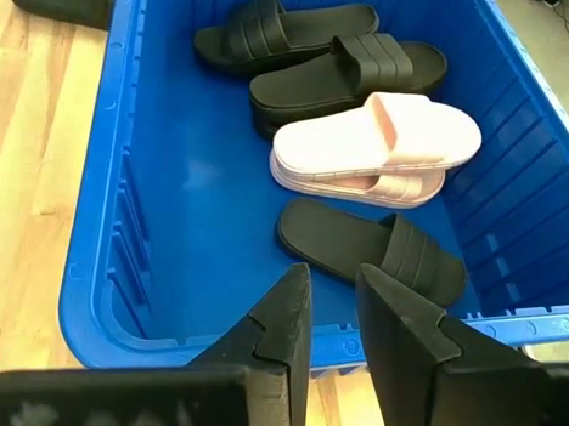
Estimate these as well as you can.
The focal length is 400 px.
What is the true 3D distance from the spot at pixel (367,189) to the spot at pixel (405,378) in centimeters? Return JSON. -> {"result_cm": 43.8}
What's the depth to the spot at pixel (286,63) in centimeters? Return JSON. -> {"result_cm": 56.9}
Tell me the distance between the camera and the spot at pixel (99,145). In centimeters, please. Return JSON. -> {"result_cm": 26.9}
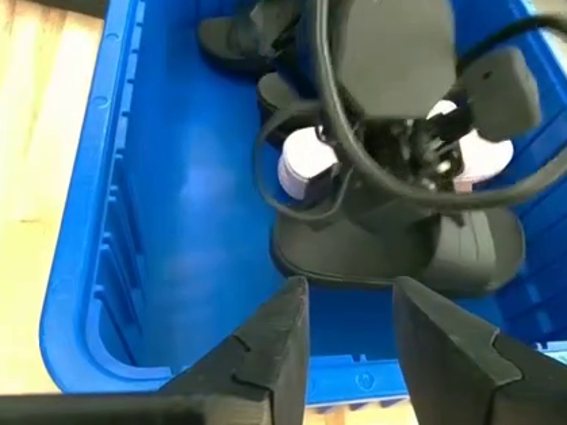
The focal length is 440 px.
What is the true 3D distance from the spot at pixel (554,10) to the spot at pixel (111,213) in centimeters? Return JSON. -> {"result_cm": 346.2}
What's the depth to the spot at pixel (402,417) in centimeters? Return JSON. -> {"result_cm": 41.4}
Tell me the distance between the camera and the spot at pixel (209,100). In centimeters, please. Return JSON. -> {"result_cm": 58.5}
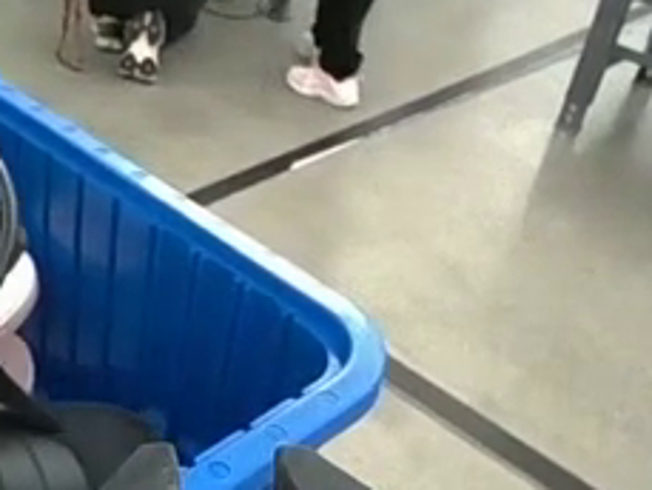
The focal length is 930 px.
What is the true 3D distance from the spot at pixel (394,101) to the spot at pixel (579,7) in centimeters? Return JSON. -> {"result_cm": 140.4}
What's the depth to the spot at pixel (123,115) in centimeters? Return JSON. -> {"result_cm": 288.7}
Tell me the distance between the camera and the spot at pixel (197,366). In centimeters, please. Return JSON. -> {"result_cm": 51.2}
